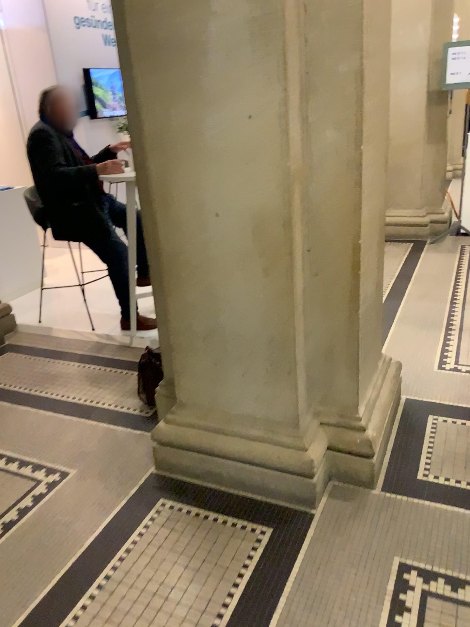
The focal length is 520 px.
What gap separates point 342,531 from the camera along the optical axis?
186 centimetres

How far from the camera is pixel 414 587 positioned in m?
1.62

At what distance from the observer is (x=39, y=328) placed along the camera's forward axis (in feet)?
12.6

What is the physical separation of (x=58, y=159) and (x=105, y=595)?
2471mm

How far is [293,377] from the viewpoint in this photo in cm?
191

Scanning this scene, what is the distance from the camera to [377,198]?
2.03 m

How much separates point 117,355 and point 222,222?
71.2 inches

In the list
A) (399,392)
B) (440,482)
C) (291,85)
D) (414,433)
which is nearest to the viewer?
(291,85)

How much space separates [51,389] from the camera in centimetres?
301

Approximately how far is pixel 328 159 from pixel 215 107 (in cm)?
41

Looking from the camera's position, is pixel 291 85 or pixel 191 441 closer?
pixel 291 85

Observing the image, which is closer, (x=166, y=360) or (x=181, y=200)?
(x=181, y=200)

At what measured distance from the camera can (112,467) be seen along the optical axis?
231 cm

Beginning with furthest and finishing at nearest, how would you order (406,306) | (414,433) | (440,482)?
(406,306) → (414,433) → (440,482)

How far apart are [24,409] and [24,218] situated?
2294 mm

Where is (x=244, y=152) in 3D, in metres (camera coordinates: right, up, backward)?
(0.03, 0.51, -1.67)

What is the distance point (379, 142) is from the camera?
191 cm

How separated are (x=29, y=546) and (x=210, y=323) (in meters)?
1.05

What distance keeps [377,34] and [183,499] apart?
6.05 ft

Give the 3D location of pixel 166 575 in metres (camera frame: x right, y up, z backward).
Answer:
(-0.23, -0.88, -1.74)

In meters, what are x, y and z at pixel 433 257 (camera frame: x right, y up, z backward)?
(1.80, 0.50, -4.76)

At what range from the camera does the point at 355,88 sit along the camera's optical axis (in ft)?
5.40

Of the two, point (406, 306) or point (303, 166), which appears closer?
point (303, 166)
